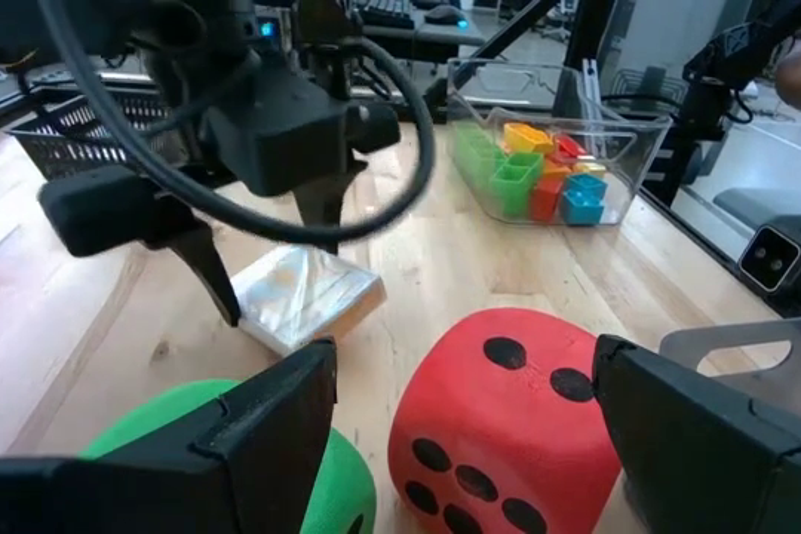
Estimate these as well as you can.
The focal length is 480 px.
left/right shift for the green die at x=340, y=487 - Left: 0.037 metres
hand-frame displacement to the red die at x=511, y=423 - Right: 0.018 metres / down: 0.047 metres / forward: 0.037 metres
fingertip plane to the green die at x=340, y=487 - 0.020 metres
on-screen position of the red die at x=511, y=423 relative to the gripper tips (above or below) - Below
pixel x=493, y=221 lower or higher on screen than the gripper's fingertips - Higher
